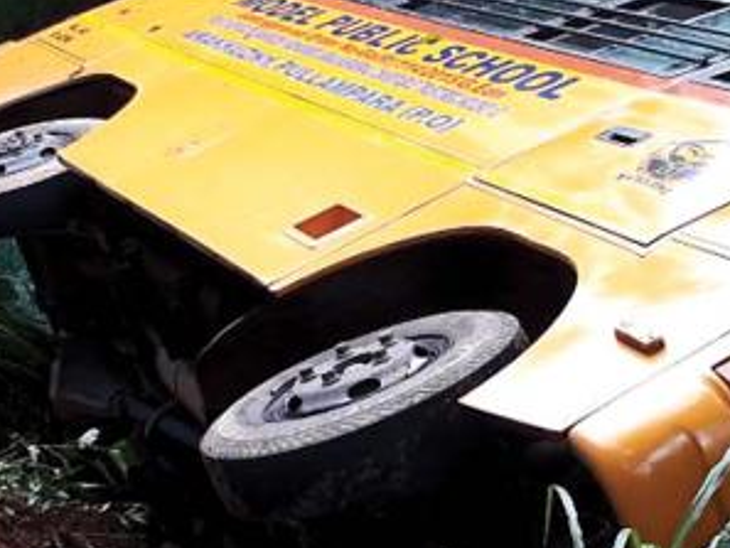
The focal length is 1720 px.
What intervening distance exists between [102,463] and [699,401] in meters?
2.22

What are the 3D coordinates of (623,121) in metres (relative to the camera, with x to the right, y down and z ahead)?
(0.51, -0.30, 3.41)

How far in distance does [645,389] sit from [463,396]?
0.29 meters

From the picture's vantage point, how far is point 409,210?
318 cm

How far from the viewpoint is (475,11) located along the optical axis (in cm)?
438

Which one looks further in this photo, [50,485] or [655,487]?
[50,485]

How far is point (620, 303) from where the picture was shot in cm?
269

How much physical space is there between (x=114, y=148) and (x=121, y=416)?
726 millimetres

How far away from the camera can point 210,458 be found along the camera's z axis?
2.76 metres

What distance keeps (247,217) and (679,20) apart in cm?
134

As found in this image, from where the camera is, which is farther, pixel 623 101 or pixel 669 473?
pixel 623 101

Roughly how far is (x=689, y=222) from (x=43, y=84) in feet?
7.43

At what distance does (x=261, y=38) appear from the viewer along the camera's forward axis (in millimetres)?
4437

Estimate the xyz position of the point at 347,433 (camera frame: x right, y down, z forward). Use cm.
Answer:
(-3, 24, 260)

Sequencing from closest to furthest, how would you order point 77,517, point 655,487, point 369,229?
point 655,487, point 369,229, point 77,517

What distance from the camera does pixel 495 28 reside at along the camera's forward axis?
419 cm

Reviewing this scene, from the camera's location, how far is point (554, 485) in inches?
95.5

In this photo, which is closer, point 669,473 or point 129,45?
point 669,473

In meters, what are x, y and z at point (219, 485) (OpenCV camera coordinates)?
(-0.23, 0.34, 2.75)

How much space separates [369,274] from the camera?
10.7ft

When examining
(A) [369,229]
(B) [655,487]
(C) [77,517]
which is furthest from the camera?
(C) [77,517]

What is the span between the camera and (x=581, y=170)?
320 centimetres

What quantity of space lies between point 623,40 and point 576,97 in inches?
17.8
